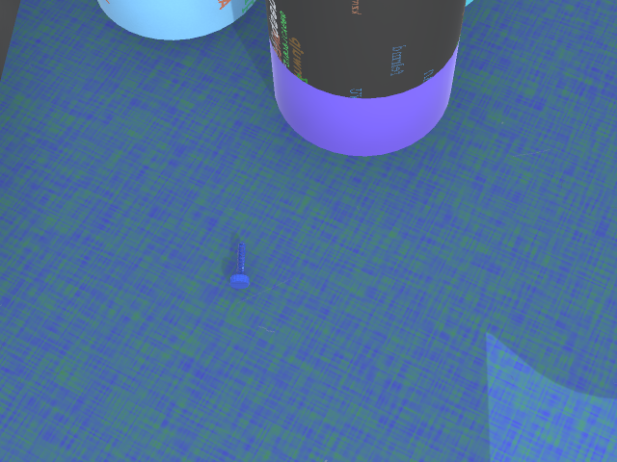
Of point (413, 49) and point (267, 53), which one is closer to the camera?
point (413, 49)

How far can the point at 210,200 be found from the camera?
39.5 cm

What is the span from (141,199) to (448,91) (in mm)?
133

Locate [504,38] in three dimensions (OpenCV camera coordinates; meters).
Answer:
(0.086, -0.084, 0.430)

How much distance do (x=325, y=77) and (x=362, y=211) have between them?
0.059 m

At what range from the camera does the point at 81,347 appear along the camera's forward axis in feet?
1.203

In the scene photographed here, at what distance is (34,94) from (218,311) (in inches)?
5.23

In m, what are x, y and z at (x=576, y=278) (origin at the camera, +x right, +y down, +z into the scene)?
(0.102, 0.018, 0.374)

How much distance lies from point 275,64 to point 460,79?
0.277 feet

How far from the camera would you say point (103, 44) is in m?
0.435

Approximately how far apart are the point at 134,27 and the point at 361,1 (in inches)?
5.53

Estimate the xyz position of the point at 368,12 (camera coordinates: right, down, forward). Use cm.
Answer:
(2.0, -7.3, 32.6)

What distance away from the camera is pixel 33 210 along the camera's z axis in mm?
396

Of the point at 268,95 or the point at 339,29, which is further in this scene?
the point at 268,95

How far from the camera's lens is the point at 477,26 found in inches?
17.09

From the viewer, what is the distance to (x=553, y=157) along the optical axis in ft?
1.314

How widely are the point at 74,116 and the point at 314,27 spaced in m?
0.129

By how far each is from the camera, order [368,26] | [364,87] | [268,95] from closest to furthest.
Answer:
[368,26] → [364,87] → [268,95]

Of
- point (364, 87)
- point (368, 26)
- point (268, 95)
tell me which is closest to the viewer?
point (368, 26)

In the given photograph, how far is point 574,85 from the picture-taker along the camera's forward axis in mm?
418

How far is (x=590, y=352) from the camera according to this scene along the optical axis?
0.360 meters

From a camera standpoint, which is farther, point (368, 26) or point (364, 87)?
point (364, 87)

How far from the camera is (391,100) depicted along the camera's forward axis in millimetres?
372
